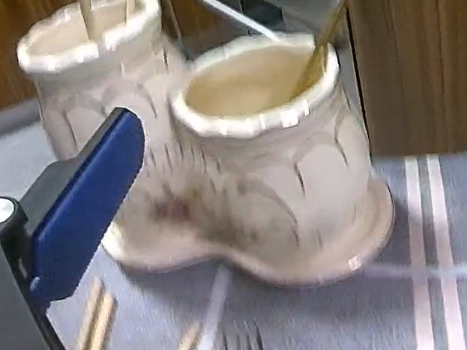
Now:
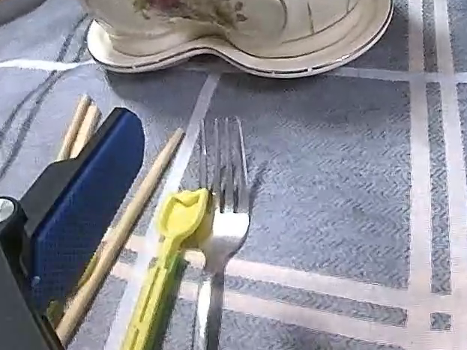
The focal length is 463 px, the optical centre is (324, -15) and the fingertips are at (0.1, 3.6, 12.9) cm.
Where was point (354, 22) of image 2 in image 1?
[358, 229]
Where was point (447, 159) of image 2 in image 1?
[449, 348]
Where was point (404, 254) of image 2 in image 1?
out of view
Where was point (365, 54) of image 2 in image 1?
[370, 259]
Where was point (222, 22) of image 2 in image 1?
[234, 237]
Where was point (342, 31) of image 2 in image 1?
[348, 238]
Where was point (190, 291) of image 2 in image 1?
out of view
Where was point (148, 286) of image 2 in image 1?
out of view
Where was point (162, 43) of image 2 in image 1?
[174, 243]
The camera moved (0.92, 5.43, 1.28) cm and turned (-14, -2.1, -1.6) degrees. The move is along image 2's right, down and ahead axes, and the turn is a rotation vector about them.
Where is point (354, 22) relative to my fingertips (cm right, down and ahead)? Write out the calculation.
Same point in image 1: (358, 229)
Lens distortion: too large to triangulate
Estimated depth ≈ 23.0 cm
Right of the camera = (x − centre x) × depth ÷ focal length = (354 − 324) × 23.0 ÷ 463 = 1.5 cm
Down from the camera = (y − centre y) × depth ÷ focal length = (22 − (-15)) × 23.0 ÷ 463 = 1.8 cm
From the fingertips = (right, down, depth) − fingertips = (1.5, 1.8, 23.0) − (0.1, 3.6, 12.9) = (1.4, -1.8, 10.1) cm
Between the fingers? no
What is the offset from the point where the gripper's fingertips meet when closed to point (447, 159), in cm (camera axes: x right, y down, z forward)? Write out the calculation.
Same point in image 1: (449, 348)
Lens distortion: too large to triangulate
Estimated depth ≈ 18.2 cm
Right of the camera ≈ 5.2 cm
Down from the camera ≈ 7.4 cm
From the fingertips = (right, down, depth) − fingertips = (5.2, 7.4, 18.2) − (0.1, 3.6, 12.9) = (5.1, 3.8, 5.3) cm
Between the fingers? no
